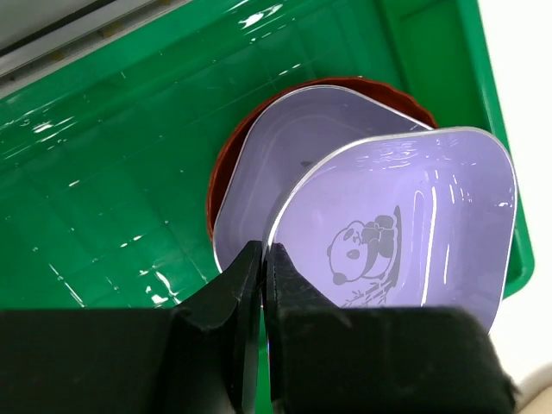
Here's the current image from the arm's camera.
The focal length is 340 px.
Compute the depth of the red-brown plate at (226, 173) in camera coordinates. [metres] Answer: 0.208 metres
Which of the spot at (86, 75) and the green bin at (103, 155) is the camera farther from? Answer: The green bin at (103, 155)
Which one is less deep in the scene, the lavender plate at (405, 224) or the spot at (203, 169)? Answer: The lavender plate at (405, 224)
